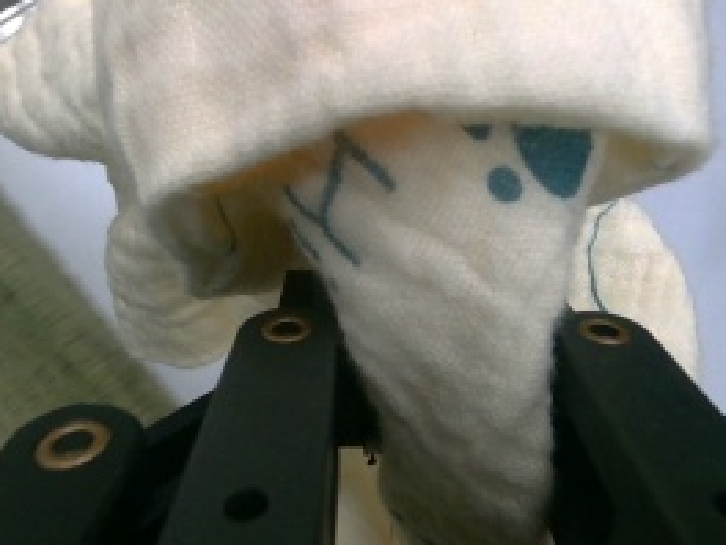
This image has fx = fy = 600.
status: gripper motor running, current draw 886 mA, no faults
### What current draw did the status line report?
The status line reported a current draw of 886 mA.

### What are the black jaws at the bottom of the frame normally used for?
gripping and holding objects

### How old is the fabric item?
can't tell its age from a photo

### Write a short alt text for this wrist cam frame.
A cream fabric item with blue-green printed marks hangs between two black gripper jaws.

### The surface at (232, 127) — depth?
Roughly 6.9 centimetres.

